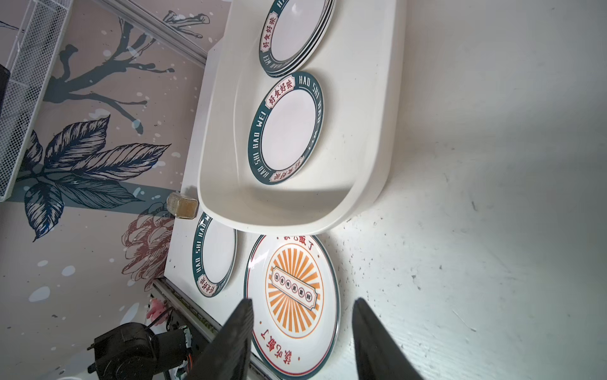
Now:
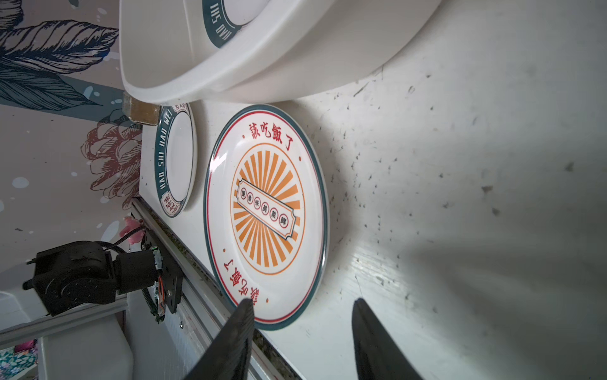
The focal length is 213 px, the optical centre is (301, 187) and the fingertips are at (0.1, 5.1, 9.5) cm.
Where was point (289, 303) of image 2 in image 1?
[314, 358]
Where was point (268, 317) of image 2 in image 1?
[298, 371]
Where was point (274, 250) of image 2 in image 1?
[302, 319]
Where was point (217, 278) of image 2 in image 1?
[256, 346]
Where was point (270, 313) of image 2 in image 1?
[300, 368]
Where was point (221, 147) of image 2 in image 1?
[260, 245]
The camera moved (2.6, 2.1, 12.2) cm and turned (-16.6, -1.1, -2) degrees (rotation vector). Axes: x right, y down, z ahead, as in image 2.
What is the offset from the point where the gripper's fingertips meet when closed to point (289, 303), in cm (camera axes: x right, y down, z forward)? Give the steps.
Match in image 1: (314, 358)
Lens distortion: small, but non-square pixels can throw off triangulation
Depth ~ 16.2 cm
Right of the camera ~ -0.9 cm
Down from the camera ~ 8.2 cm
Offset = (right, down, depth) - fingertips = (-0.9, 8.2, 16.2) - (0.1, 5.1, 9.5) = (-1.0, 3.1, 6.7) cm
Between the fingers? no
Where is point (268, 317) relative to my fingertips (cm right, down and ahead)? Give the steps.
Match in image 1: (298, 371)
Lens distortion: small, but non-square pixels can throw off triangulation
Depth ~ 17.4 cm
Right of the camera ~ -2.7 cm
Down from the camera ~ 9.9 cm
Offset = (right, down, depth) - fingertips = (-2.7, 9.9, 17.4) - (0.1, 5.1, 9.5) = (-2.8, 4.8, 7.9) cm
Between the fingers? no
